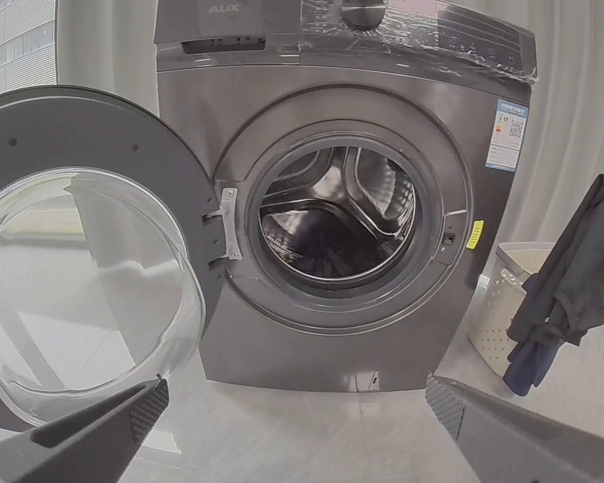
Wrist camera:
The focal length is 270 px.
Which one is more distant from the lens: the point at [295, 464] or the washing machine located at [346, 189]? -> the washing machine located at [346, 189]
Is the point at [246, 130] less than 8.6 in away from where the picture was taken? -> no
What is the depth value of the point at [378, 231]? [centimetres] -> about 76.6 cm
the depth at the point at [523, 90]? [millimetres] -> about 329 mm
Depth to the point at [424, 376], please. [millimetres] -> about 629 mm
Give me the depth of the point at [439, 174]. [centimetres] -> about 41.0 cm
